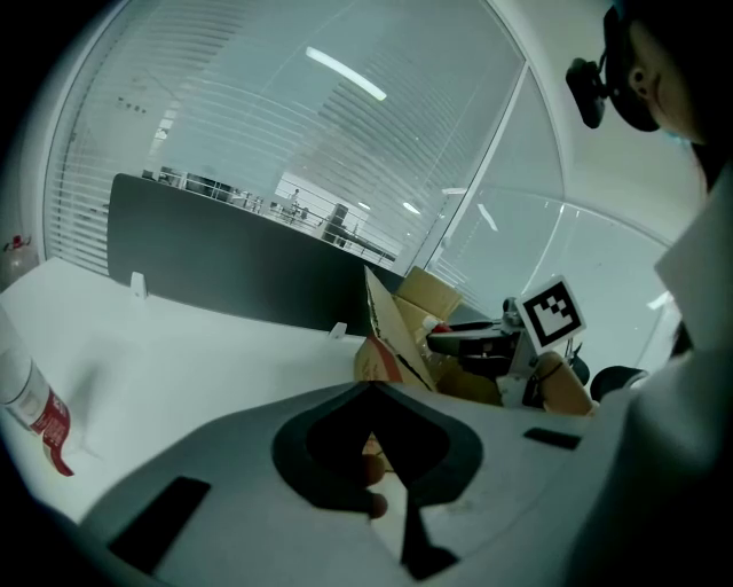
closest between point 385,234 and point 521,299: point 521,299
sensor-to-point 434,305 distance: 44.6 cm
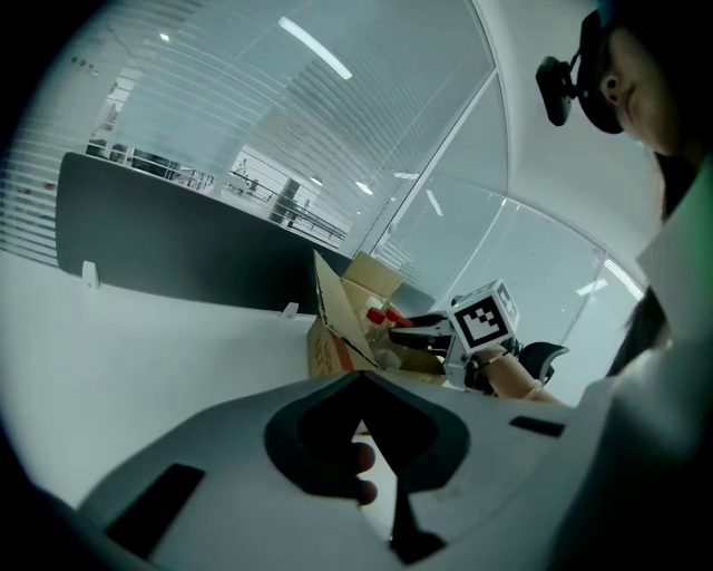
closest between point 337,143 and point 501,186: point 337,143
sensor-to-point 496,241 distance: 135.0 cm
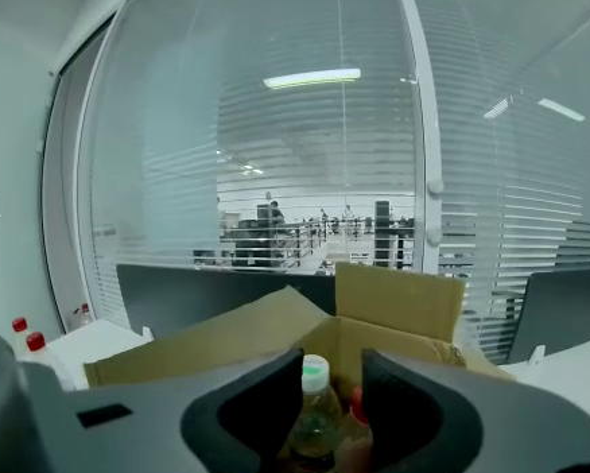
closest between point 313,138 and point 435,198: point 435,198
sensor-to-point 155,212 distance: 59.2 cm
